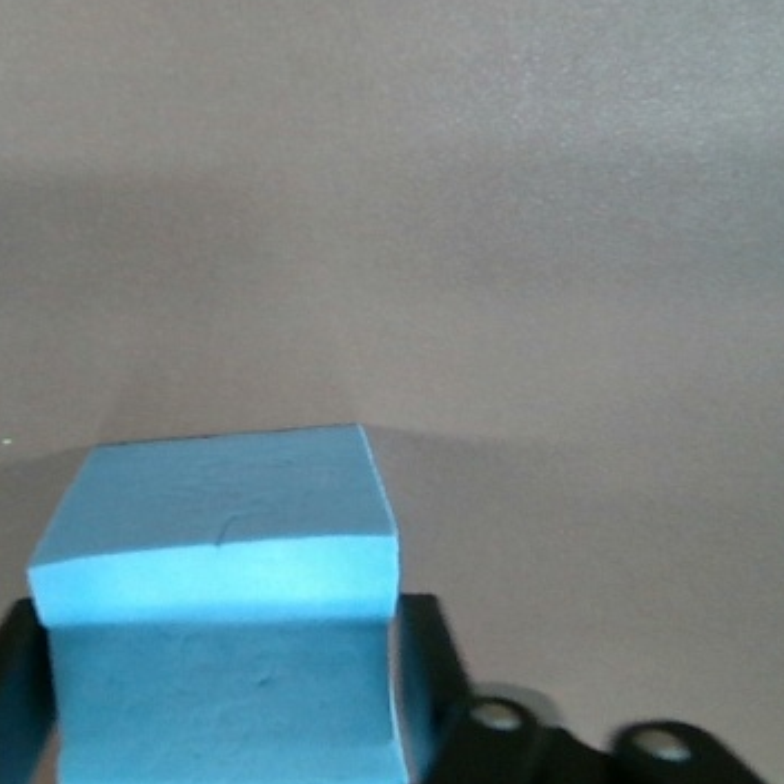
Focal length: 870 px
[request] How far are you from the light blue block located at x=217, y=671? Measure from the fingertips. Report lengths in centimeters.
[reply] 2.2 cm.
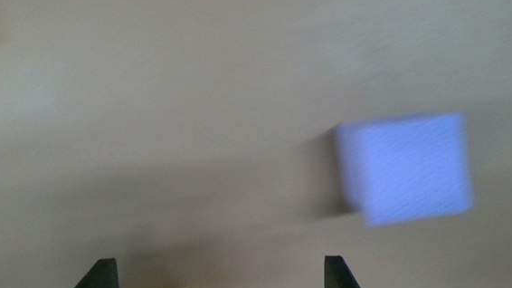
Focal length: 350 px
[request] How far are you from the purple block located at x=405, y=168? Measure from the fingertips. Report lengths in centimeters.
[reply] 12.0 cm.
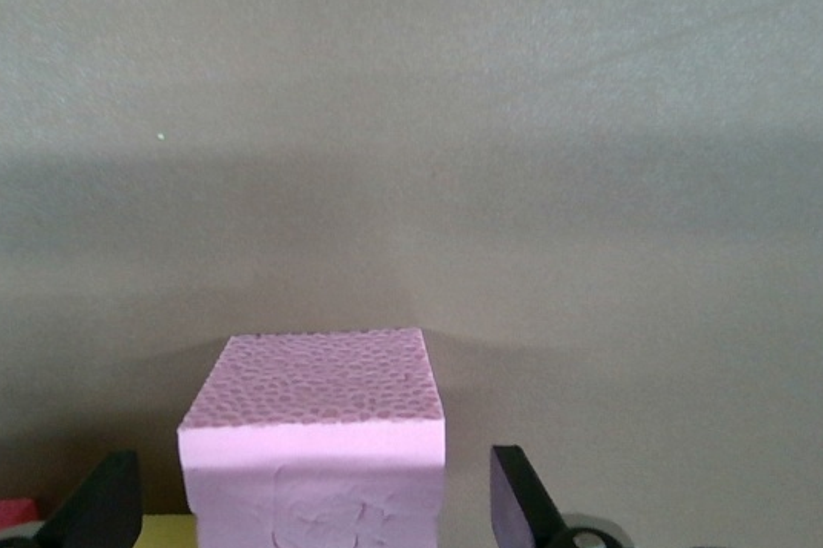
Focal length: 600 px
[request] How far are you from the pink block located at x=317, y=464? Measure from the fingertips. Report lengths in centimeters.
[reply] 4.3 cm.
